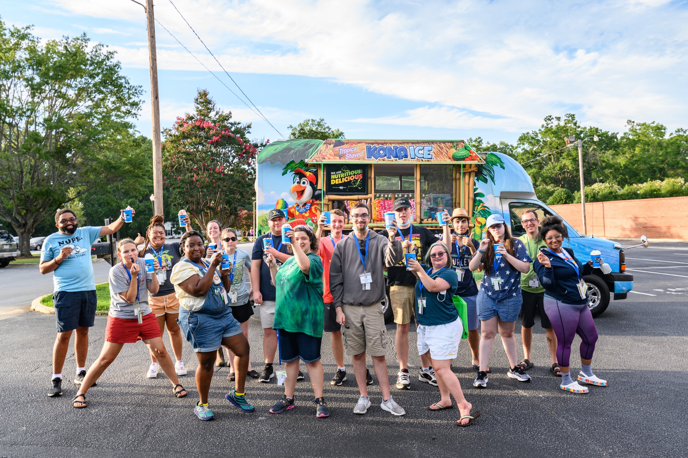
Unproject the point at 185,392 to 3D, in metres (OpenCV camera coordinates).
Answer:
(-1.63, 1.68, 4.43)

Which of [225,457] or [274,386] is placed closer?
[225,457]

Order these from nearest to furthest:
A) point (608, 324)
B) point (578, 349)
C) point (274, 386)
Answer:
point (274, 386)
point (578, 349)
point (608, 324)

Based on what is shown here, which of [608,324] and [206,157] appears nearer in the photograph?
[608,324]

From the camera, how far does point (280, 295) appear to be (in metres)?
3.93

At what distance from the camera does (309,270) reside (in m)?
3.77

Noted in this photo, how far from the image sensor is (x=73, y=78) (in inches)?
864

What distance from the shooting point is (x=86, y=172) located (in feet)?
76.9

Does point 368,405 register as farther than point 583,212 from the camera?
No

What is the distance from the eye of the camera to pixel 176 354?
5.09m

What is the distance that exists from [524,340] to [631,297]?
592 cm

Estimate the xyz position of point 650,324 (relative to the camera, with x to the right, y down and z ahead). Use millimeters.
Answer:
(5027, 1561, 7086)

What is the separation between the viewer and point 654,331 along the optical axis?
21.8ft

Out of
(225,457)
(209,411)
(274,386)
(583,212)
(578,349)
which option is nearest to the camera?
(225,457)

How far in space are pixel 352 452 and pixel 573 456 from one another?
1.63m

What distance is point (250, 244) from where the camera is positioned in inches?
1395

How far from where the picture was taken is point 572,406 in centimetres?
407

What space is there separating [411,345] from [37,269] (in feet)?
62.2

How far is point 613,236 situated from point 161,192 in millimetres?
32831

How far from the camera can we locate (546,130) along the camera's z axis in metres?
45.0

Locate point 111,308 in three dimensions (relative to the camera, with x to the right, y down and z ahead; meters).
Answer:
(-2.38, 0.82, 4.43)

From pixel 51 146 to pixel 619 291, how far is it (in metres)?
25.5

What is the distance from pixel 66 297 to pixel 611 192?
38.9m
